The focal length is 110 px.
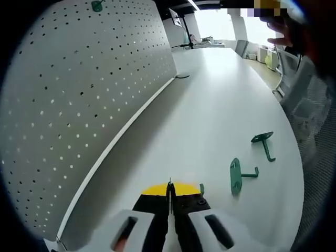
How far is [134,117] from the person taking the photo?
0.269 metres

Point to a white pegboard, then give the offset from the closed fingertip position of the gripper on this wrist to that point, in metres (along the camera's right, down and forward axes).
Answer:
(78, 104), offset (-0.149, -0.094, 0.013)

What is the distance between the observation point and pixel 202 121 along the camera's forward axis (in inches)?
7.94

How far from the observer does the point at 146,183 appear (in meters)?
0.142

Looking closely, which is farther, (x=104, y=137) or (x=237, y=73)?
(x=237, y=73)

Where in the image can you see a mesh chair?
[315, 115]

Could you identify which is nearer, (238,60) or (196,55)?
(238,60)

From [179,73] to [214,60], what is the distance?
0.321 m

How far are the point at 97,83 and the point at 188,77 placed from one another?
0.329 m

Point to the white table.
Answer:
(210, 104)

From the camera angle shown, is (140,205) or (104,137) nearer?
(140,205)

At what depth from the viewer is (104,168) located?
6.98 inches

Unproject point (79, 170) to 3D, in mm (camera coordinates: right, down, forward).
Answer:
(-166, 74, 146)

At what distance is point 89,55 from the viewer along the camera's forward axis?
0.126 m

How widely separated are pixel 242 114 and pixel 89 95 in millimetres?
289

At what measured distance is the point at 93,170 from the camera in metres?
0.173

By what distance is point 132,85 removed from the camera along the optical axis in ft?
0.783

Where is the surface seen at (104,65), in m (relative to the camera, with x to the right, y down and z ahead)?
(-0.125, -0.126, 0.162)

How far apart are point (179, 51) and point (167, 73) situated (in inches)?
56.38

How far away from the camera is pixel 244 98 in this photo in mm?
220
